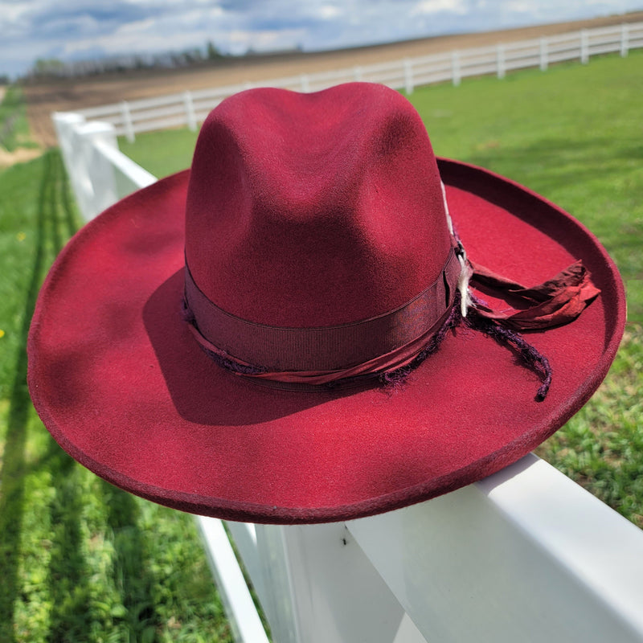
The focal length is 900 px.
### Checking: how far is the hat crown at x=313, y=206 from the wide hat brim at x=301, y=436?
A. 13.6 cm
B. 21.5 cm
A

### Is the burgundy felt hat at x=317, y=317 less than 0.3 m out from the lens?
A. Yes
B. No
B

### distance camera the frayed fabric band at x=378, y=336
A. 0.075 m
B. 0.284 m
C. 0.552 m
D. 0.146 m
C

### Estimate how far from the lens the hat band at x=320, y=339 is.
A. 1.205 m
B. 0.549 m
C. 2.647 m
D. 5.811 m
B

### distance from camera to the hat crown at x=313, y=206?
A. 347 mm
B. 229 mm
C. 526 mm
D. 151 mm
C

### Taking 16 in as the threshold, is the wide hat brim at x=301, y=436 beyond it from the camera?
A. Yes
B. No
A

